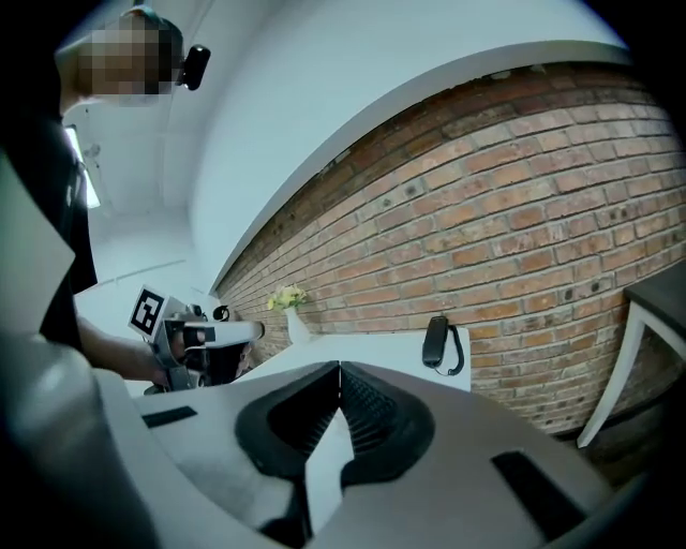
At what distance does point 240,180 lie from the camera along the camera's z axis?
723mm

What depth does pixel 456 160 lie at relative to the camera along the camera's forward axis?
32.9cm

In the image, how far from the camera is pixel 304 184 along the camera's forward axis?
65.0 centimetres

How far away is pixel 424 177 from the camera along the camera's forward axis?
0.39 meters

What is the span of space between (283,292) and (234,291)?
123.9 centimetres

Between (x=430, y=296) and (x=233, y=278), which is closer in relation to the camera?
(x=430, y=296)

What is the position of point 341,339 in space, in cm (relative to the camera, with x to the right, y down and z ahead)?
(-1.1, 26.7, 69.9)

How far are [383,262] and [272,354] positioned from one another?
4.499 ft

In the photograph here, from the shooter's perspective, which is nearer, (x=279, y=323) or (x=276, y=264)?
(x=276, y=264)

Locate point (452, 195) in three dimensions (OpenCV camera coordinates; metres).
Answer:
(0.297, -0.229, 0.365)

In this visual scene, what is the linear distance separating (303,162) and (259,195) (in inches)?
12.06

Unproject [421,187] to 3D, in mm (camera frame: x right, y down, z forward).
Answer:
(226, -268, 407)

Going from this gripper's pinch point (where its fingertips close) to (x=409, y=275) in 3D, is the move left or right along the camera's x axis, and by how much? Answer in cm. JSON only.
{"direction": "right", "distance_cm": 21.8}

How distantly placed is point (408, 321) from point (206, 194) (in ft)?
6.29

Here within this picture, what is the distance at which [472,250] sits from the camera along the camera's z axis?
1.223ft

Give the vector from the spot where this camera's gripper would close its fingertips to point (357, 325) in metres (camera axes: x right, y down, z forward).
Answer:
(0.065, 0.143, 0.569)

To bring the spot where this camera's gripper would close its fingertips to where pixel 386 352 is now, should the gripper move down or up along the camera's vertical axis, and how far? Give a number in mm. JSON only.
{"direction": "down", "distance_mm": 180}

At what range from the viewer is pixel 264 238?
37.26 inches

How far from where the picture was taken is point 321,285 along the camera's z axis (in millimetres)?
747

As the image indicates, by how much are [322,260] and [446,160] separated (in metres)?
0.57

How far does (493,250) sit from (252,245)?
1.29m

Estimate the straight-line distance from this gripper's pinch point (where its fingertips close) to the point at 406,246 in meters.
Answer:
0.45

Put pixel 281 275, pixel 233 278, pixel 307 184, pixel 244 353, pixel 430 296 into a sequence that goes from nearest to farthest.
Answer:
1. pixel 244 353
2. pixel 430 296
3. pixel 307 184
4. pixel 281 275
5. pixel 233 278

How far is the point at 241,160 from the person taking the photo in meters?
0.68

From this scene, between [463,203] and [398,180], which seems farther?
[398,180]

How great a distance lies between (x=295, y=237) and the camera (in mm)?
772

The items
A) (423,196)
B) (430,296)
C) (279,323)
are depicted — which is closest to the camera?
(423,196)
